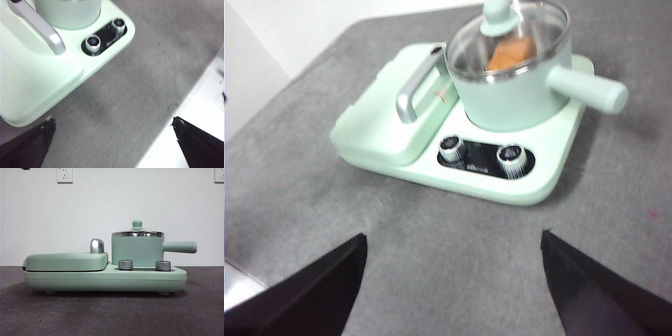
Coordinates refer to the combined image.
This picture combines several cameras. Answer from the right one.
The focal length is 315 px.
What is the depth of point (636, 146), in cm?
40.0
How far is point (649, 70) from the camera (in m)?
0.475
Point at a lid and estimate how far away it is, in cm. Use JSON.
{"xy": [515, 35], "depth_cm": 38.9}
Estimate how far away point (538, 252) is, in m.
0.355
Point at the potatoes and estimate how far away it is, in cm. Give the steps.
Position in the image: (513, 52)
Edges: (488, 64), (532, 42)
Apparent size = √((532 - 488)² + (64 - 42)²) = 49 px
Actual size ≈ 6.1 cm
Distance from the camera = focal length × actual size / apparent size = 315 × 6.1 / 49 = 39.2 cm
